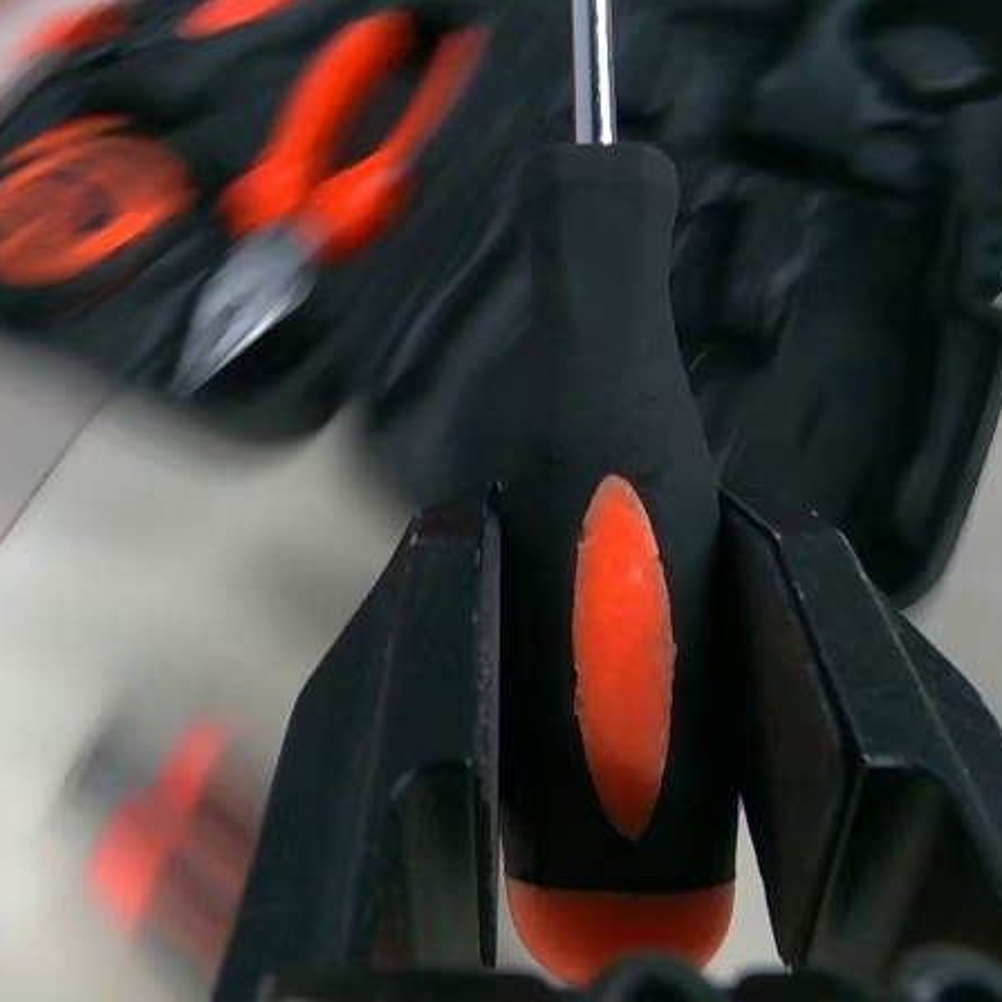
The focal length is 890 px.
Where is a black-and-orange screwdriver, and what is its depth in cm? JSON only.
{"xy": [604, 579], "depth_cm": 7.5}
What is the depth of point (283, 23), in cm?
25.3
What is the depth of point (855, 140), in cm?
24.2
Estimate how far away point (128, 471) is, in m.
0.214
